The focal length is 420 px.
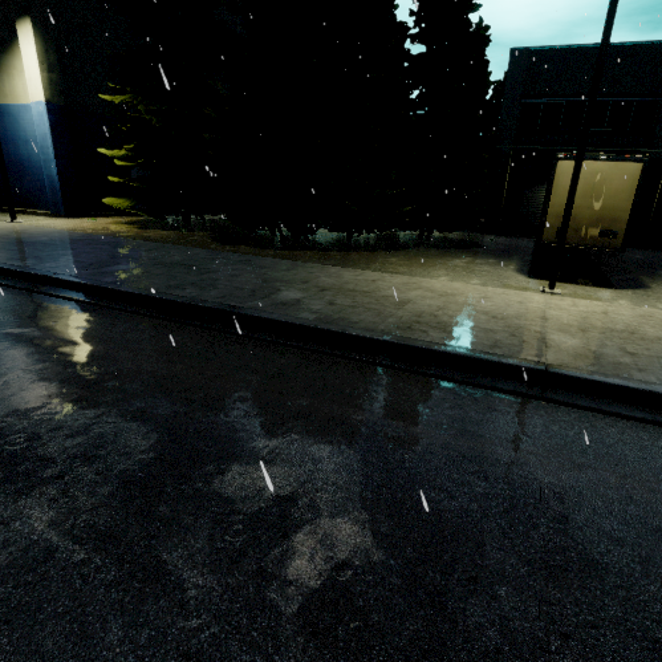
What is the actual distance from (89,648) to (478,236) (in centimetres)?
2574

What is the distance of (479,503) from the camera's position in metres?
3.53

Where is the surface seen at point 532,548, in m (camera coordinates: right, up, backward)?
(1.54, -1.65, -3.07)

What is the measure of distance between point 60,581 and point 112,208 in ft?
86.7

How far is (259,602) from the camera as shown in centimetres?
267

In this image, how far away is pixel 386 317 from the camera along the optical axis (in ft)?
25.5

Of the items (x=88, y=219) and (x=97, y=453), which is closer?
(x=97, y=453)

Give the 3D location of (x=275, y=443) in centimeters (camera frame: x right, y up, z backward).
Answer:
(-55, -115, -433)

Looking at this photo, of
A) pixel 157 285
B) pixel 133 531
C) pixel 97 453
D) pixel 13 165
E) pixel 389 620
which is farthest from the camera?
pixel 13 165

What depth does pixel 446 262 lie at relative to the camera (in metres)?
15.3

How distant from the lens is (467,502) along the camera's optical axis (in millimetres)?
3549

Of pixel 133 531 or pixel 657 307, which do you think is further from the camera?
pixel 657 307

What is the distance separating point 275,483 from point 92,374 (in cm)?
337

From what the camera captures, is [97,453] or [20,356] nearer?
[97,453]

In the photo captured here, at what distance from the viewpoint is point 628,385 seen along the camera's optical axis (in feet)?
17.1

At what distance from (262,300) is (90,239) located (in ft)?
32.4

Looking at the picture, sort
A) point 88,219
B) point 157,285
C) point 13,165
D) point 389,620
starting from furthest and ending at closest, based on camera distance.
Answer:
point 13,165 → point 88,219 → point 157,285 → point 389,620

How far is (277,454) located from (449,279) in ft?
31.0

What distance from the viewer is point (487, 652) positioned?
2.36 m

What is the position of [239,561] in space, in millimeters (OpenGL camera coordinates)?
(-629, -1613, -2964)

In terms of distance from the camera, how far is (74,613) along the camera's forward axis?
8.56 ft

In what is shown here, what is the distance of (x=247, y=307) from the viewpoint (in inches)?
318

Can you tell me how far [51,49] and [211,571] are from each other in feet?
85.4
